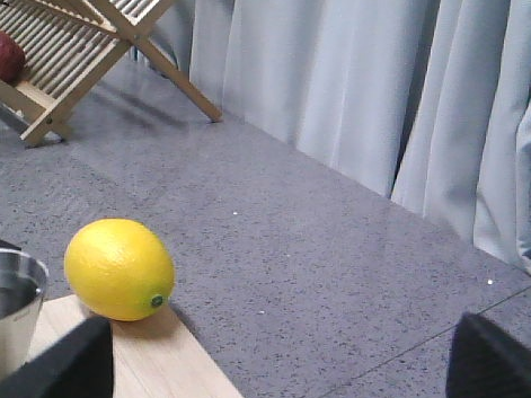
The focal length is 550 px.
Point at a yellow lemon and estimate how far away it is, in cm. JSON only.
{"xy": [118, 263], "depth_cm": 35.7}
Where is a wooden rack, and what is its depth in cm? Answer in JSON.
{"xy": [86, 1], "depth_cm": 70.5}
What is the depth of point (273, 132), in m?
0.835
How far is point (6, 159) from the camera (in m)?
0.643
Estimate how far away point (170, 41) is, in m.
1.012
